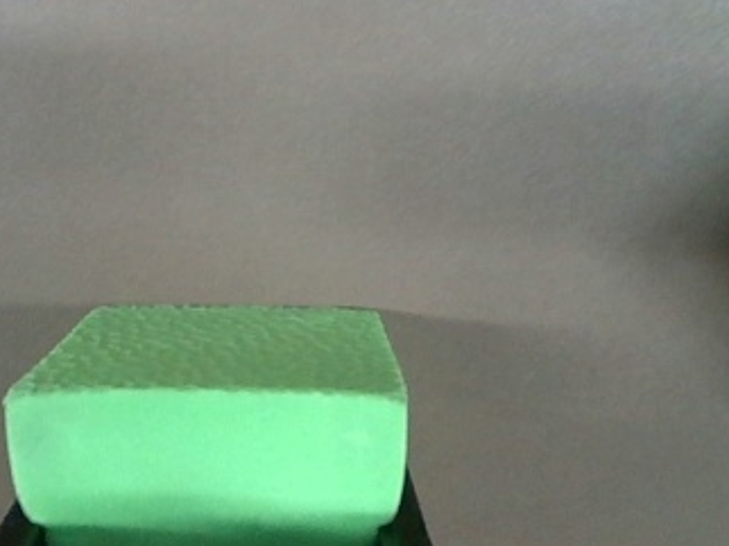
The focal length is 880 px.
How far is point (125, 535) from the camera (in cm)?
13.0
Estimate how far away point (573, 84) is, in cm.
17.9
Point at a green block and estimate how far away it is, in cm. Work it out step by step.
Position in the image: (207, 456)
Edge pixels: (28, 514), (392, 514)
Span in pixels = 392 - 28 = 364 px
Actual span ≈ 5.5 cm
Distance = focal length · actual span / span in pixels = 880 · 5.5 / 364 = 13.3 cm
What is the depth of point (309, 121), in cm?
18.1
